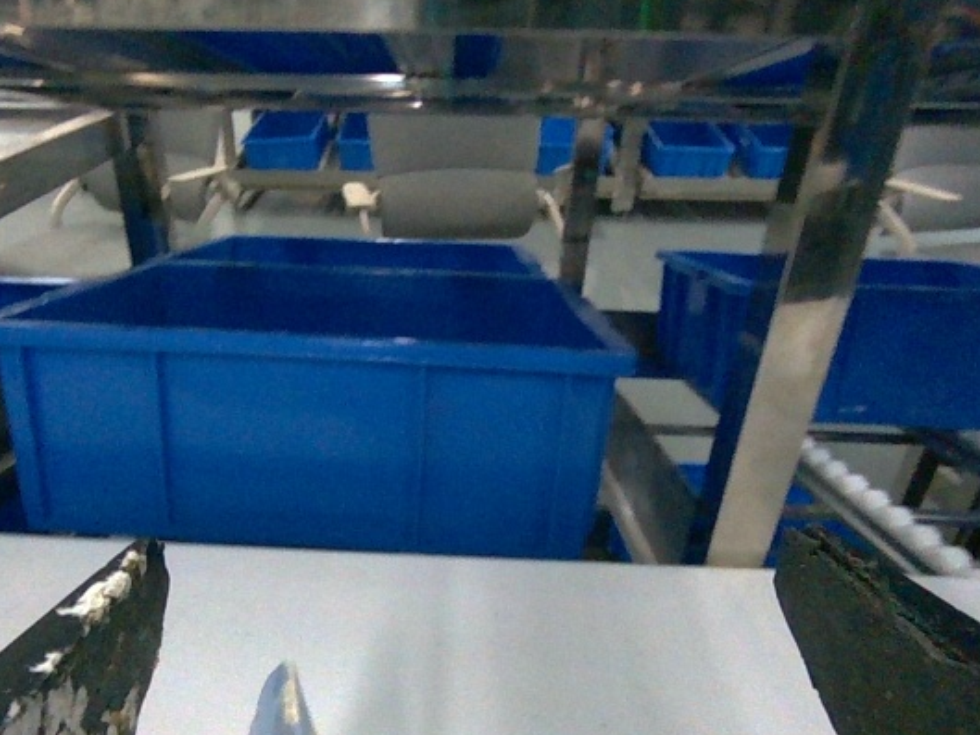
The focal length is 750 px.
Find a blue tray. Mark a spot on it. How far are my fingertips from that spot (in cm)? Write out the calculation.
Where the fingertips would meet: pixel (483, 560), depth ≈ 10.0 cm
Blue tray: pixel (404, 411), depth ≈ 52.2 cm
Ahead = object depth − fingertip depth = 52.2 − 10.0 = 42.2 cm
Right of the fingertips ≈ -1.8 cm
Down from the fingertips ≈ -0.8 cm
Straight-line distance = √(ahead² + right² + down²) = √(42.2² + (-1.8)² + (-0.8)²) = 42.2 cm
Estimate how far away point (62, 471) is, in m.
0.554
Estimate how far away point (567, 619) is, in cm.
44.4
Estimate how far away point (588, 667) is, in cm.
41.4
